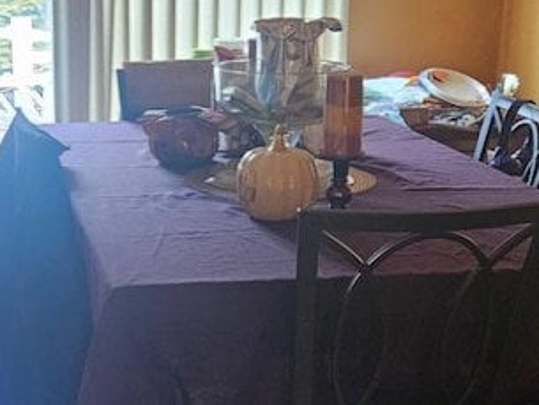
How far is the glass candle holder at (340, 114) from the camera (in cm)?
234.4
